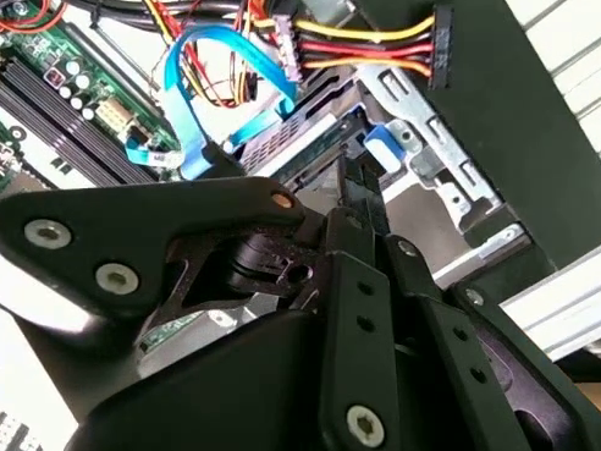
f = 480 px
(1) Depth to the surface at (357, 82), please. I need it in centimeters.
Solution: 21.2 cm
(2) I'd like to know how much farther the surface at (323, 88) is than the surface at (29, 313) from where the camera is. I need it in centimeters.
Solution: 17.3 cm
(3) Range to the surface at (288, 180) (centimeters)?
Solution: 20.4 cm
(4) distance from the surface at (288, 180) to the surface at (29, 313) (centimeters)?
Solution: 14.3 cm
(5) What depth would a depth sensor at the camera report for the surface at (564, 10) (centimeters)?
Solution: 30.4 cm
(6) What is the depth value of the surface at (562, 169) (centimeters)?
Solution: 17.2 cm
